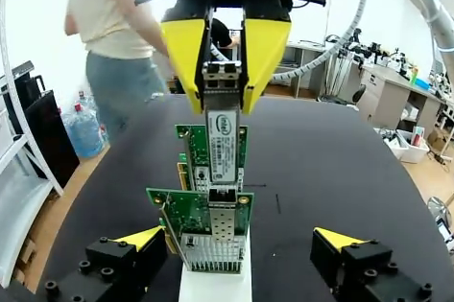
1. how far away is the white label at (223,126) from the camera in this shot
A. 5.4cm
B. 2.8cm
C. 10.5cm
C.
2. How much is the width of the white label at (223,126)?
1.5cm.
